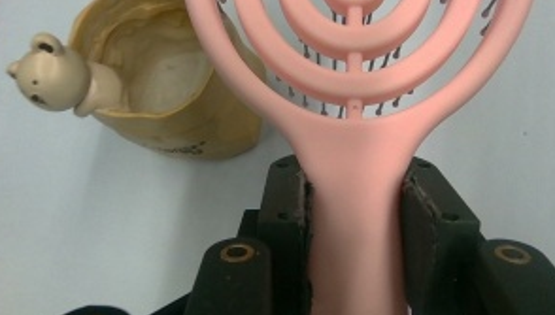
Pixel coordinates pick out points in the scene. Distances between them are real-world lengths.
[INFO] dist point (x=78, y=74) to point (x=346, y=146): 5.2 in.
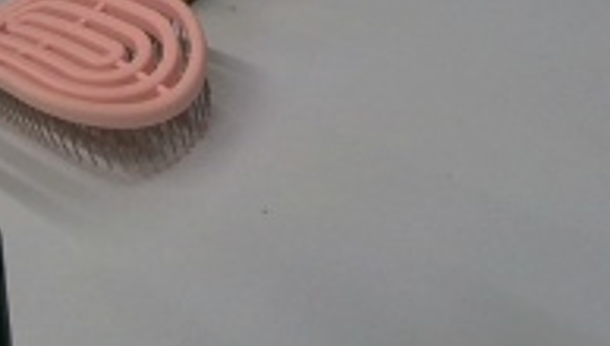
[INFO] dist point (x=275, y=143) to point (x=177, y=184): 1.5 in.
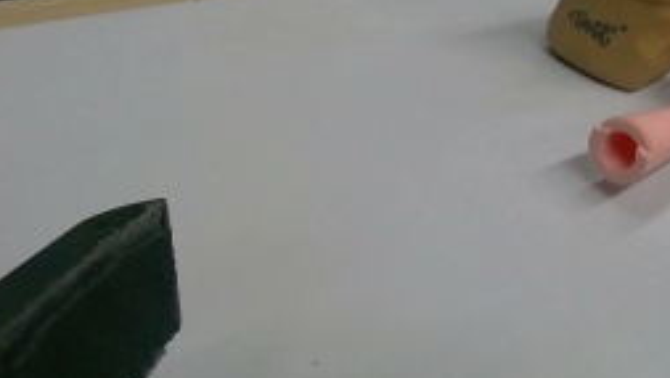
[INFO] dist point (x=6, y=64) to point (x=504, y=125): 10.6 in.
